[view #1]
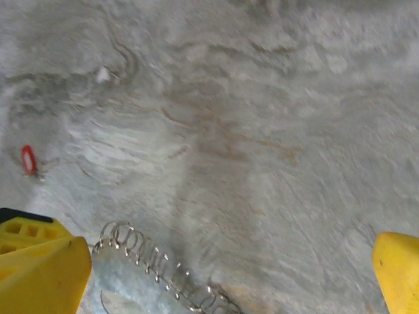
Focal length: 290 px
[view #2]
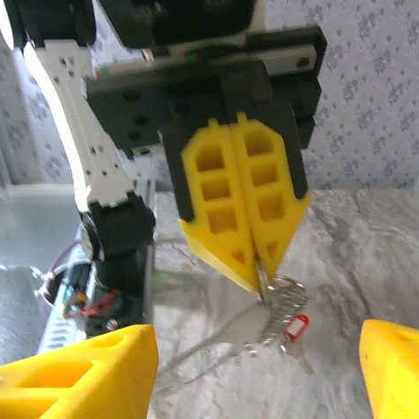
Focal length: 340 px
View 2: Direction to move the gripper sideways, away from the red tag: left.
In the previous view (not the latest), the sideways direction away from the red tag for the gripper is right.
